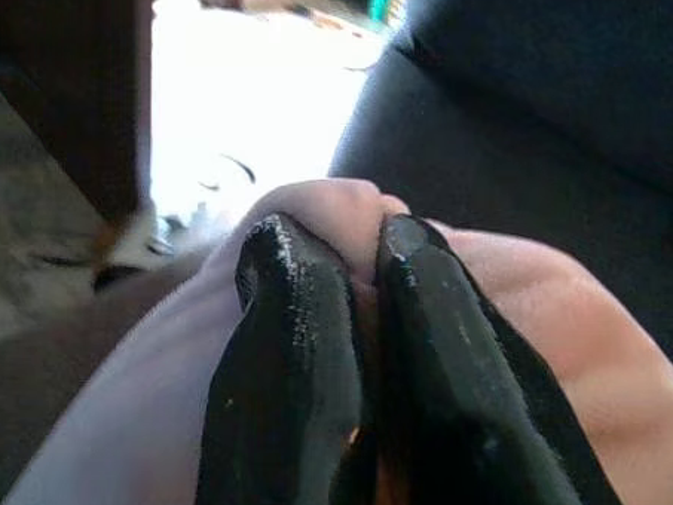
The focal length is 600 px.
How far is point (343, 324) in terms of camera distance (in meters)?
0.07

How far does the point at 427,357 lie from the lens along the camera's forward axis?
64 millimetres

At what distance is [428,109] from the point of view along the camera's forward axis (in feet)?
1.55

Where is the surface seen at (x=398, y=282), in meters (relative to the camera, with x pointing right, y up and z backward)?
(0.008, -0.004, -0.076)

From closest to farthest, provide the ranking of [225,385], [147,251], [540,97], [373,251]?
[225,385]
[373,251]
[540,97]
[147,251]

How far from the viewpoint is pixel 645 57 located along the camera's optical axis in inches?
14.68

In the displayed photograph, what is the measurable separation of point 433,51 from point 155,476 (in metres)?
0.44

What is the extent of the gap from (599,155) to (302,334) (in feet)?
1.33

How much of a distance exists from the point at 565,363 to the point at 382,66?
45.8 cm

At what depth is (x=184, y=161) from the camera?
111.8 cm

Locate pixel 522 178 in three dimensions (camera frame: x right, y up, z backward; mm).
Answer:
(131, 53, -436)

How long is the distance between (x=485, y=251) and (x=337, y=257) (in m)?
0.03

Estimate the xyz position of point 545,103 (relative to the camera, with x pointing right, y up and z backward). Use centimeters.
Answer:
(14.3, 10.3, -42.2)

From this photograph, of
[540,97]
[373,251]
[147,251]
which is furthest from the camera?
[147,251]

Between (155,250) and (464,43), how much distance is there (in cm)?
64.1

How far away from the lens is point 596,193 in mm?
419

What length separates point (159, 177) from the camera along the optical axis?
1.09m

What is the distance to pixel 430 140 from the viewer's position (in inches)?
18.43

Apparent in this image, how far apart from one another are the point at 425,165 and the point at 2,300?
0.92 m

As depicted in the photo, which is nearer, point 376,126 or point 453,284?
point 453,284

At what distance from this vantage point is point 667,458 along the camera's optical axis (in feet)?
0.32

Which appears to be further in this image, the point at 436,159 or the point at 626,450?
the point at 436,159

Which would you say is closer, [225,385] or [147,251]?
[225,385]
